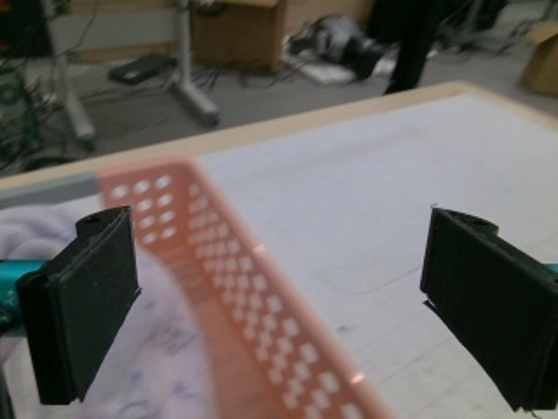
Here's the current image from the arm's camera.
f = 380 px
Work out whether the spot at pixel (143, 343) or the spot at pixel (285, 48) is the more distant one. the spot at pixel (285, 48)
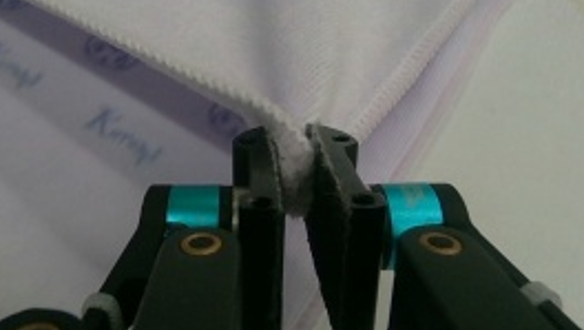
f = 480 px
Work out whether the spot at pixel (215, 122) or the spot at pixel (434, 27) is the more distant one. the spot at pixel (434, 27)
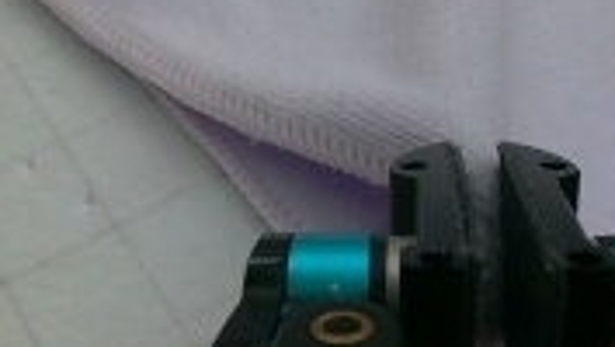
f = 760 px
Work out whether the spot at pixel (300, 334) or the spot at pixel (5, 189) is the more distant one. the spot at pixel (5, 189)
